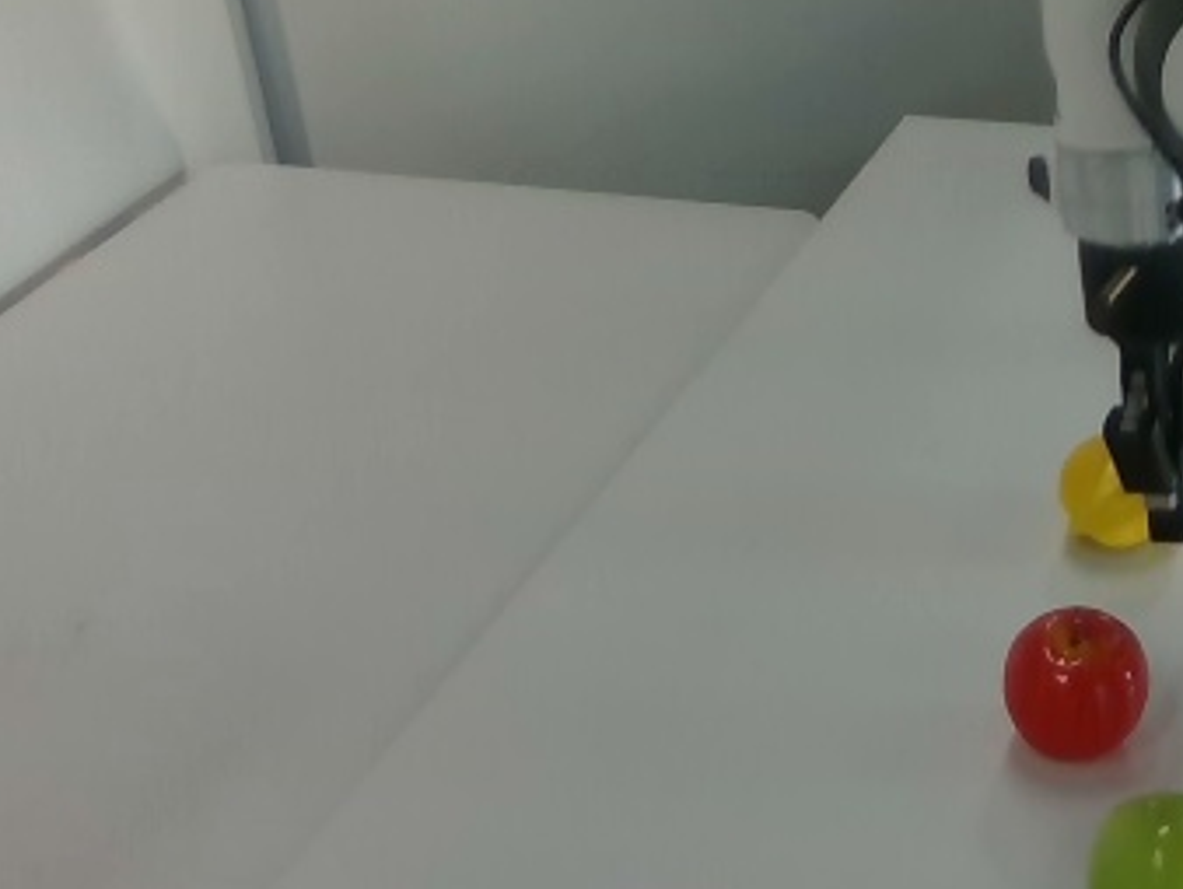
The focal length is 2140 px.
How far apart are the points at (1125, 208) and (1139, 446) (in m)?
0.123
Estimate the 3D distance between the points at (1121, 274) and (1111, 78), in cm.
10.1
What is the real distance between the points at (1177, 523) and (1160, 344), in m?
0.110
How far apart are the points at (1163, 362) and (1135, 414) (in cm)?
3.3
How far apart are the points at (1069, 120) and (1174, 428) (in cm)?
17.7
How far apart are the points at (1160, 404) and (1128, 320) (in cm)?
5.0
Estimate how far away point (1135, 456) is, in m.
1.109
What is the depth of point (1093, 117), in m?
1.036
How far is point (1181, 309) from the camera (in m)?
1.080
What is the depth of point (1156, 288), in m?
1.074
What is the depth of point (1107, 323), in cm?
109.8
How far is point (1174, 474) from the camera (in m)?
1.126
